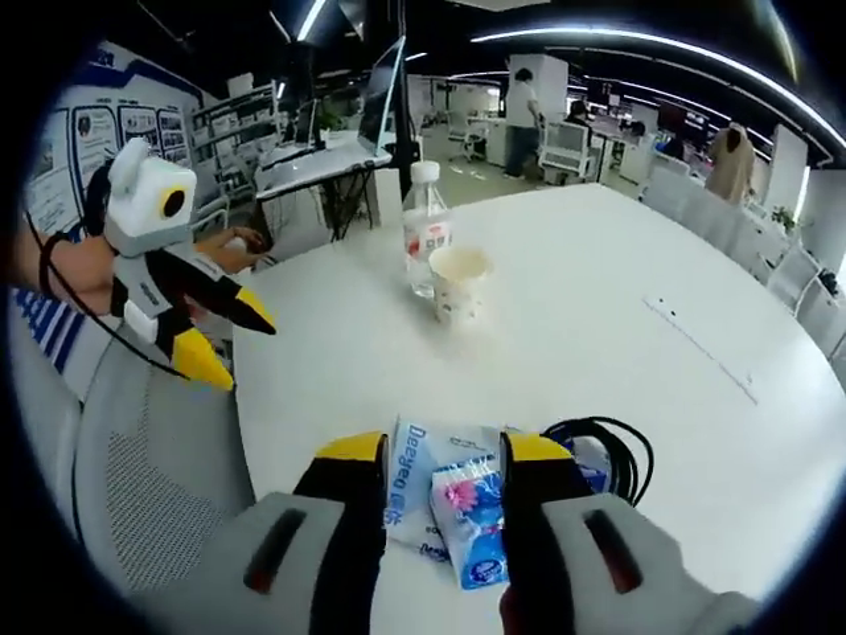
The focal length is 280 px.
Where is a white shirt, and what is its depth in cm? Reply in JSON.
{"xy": [521, 93], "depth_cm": 267.1}
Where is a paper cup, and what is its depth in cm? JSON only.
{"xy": [459, 267], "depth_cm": 32.3}
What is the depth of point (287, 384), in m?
0.277
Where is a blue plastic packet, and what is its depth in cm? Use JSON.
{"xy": [468, 486], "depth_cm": 18.4}
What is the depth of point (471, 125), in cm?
380.6
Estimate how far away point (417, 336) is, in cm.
32.9
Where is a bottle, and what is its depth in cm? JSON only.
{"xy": [427, 230], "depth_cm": 30.9}
